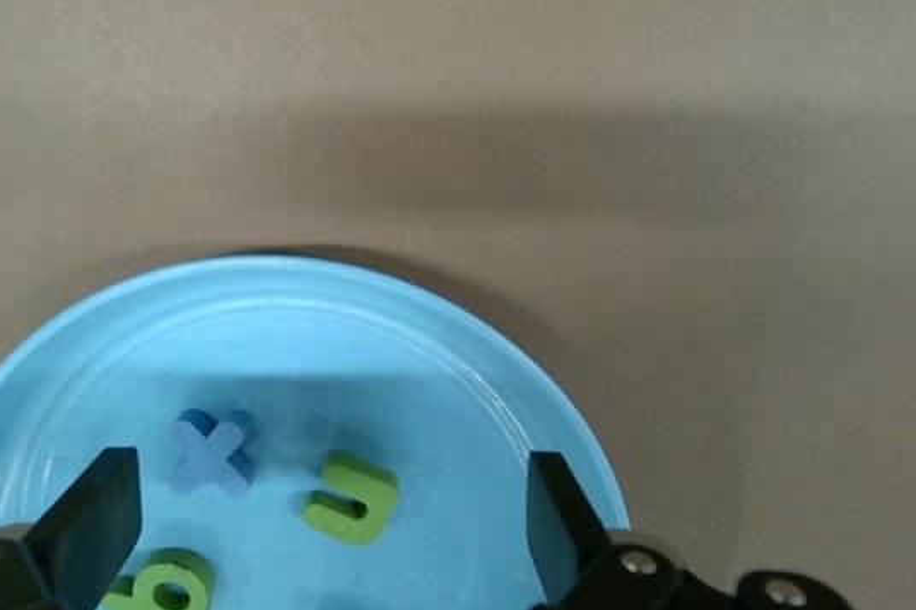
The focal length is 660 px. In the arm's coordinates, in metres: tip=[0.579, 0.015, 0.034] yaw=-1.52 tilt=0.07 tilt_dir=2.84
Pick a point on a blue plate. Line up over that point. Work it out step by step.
Blue plate: pixel (340, 357)
Going straight down, the gripper lands at: (343, 427)
Offset right in the picture ≈ 0.000 m
Offset up in the picture ≈ 0.023 m
Picture right, in the arm's axes = (cos(yaw), sin(yaw)) = (cos(-1.52), sin(-1.52)) = (0.051, -0.999)
Picture up, in the arm's axes = (-sin(yaw), cos(yaw)) = (0.999, 0.051)
Move = offset right × picture right + offset up × picture up = 0.000 × (0.051, -0.999) + 0.023 × (0.999, 0.051) = (0.023, 0.001) m
Goal = tip + move = (0.579, 0.015) + (0.023, 0.001) = (0.602, 0.016) m
Distance to move = √(0.023² + 0.001²) = 0.023 m
Lined up already (within 0.02 m)? 0.023 ≥ 0.02, so no
